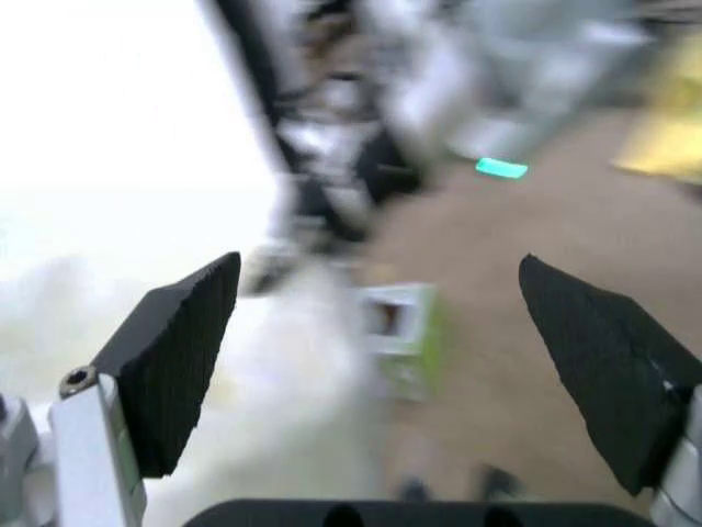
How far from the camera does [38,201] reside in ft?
1.381

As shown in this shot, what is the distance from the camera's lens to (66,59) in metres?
0.477

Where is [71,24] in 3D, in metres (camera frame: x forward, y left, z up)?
(0.493, 0.384, 0.252)

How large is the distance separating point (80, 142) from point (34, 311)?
179 millimetres

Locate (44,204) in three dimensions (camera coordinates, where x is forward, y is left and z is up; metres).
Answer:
(0.425, 0.364, 0.056)

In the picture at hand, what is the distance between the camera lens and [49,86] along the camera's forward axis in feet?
1.491

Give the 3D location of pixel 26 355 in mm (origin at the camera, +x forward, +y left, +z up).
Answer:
(385, 348, -71)

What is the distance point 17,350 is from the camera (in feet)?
1.243

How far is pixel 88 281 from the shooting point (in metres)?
0.453

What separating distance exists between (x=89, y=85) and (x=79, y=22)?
70 millimetres

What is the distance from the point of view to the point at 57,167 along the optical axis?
1.458ft

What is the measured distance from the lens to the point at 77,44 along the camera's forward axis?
0.495 meters

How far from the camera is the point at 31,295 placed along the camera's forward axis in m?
0.398

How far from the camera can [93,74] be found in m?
0.510
